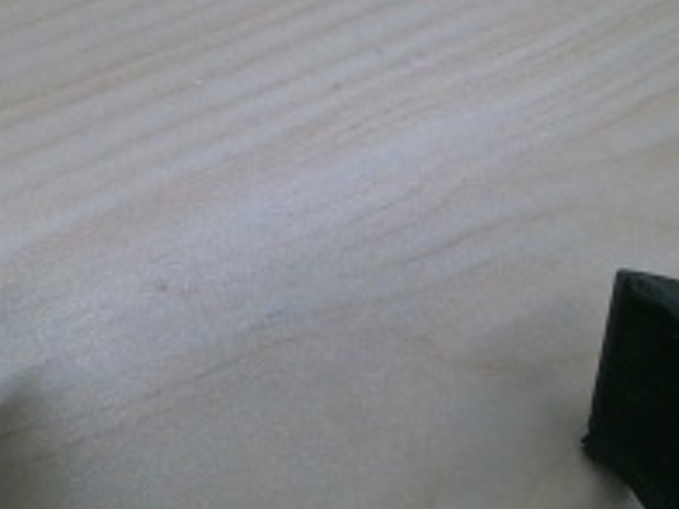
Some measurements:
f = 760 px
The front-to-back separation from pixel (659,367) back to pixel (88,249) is 2.6 cm.
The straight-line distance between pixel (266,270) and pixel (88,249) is 2.7 cm.
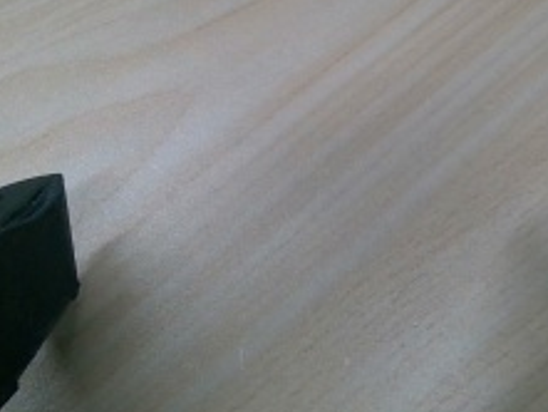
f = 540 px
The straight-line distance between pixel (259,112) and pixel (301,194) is 2.1 cm.
